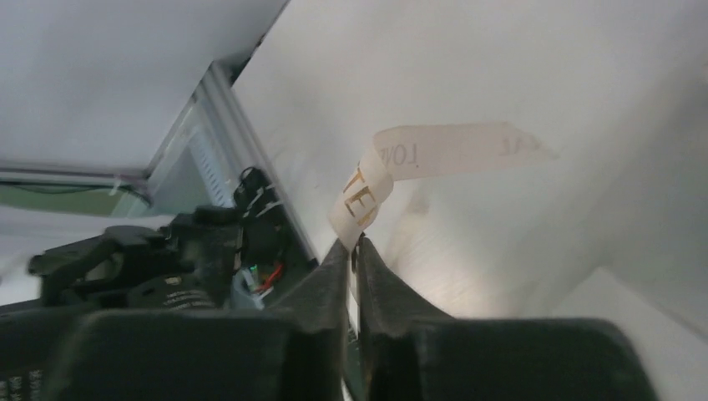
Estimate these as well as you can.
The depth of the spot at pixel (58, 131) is 542 mm.
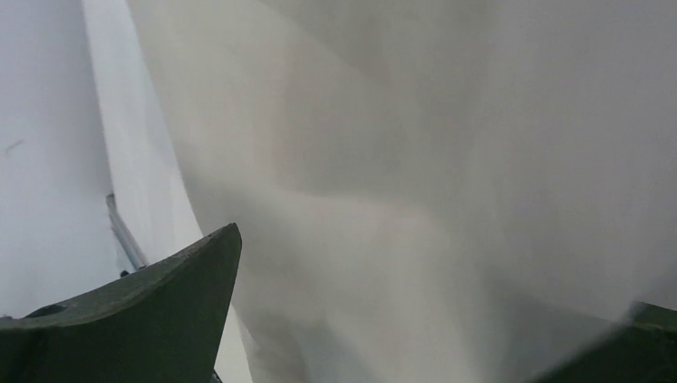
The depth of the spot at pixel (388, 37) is 153 mm.
